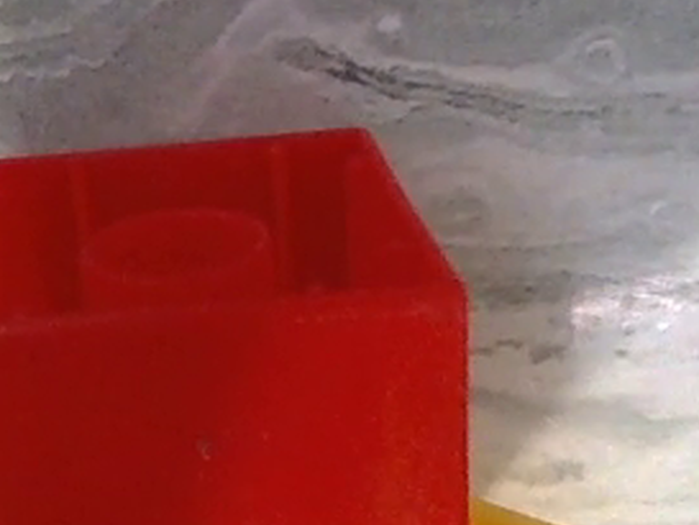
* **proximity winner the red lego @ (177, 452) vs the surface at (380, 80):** The red lego @ (177, 452).
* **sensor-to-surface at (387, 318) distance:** 5.5 cm.
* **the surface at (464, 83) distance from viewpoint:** 8.2 cm.
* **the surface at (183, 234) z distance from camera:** 7.1 cm.
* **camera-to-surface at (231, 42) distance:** 7.9 cm.
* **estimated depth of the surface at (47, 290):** 7.9 cm.
